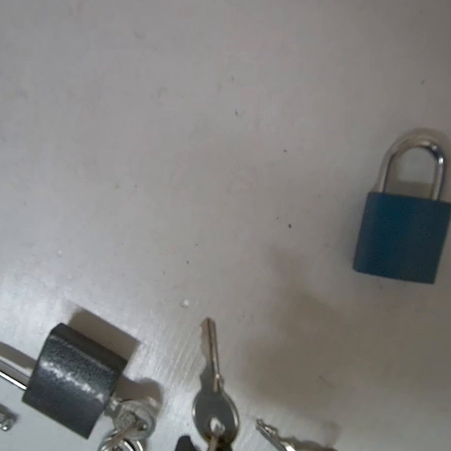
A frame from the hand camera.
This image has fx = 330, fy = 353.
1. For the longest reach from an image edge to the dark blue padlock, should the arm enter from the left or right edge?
left
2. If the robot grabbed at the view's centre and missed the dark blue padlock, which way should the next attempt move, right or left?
right
